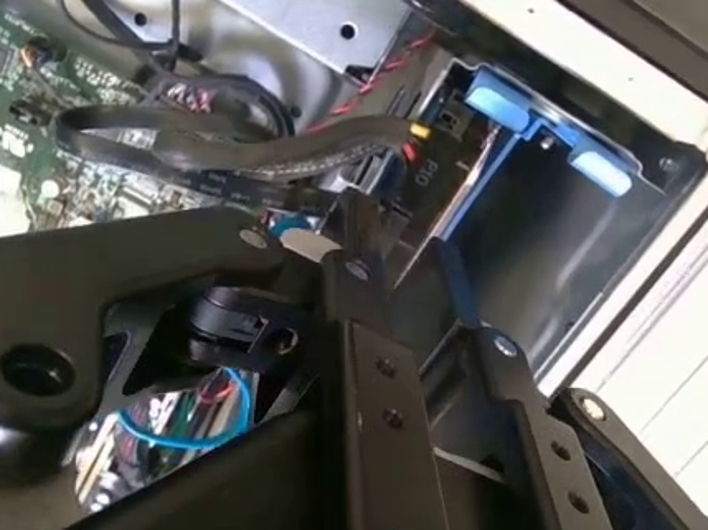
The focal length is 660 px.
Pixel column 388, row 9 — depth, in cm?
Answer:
~21.1 cm
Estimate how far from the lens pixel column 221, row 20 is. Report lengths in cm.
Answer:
~30.0 cm
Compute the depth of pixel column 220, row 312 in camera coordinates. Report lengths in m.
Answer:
~0.102 m
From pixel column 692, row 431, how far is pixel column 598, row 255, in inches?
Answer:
~9.4 in
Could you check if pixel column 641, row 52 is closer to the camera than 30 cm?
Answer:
Yes
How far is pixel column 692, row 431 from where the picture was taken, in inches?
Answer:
~14.8 in
